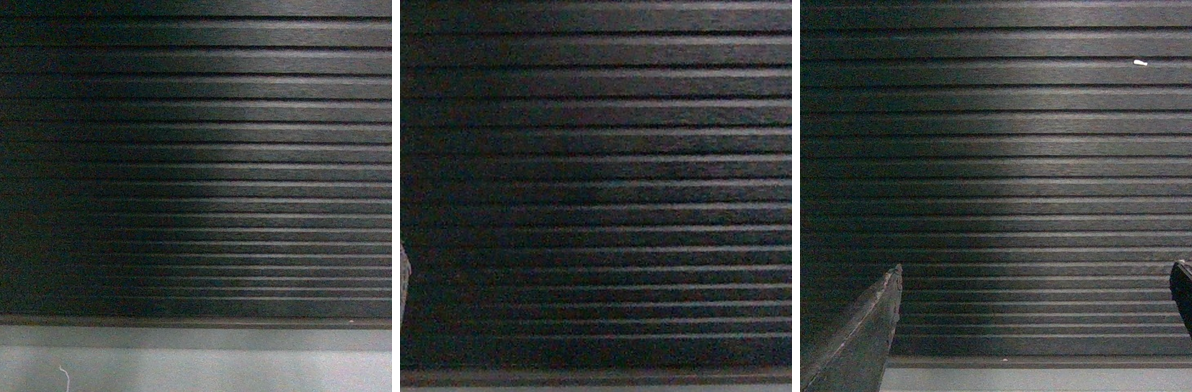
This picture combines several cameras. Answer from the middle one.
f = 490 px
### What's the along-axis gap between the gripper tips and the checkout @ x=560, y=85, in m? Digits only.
0.228

